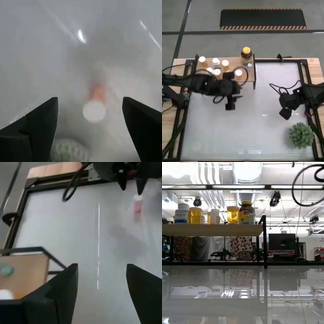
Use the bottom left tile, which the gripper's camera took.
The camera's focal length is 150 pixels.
> Distance the end effector must still advance to come level with the bottle located at (137,204)?
Options: 15 inches | 7 inches | 30 inches
15 inches
> The bottle located at (137,204) sits on which side of the fingers, left or right?
Options: right | left
right
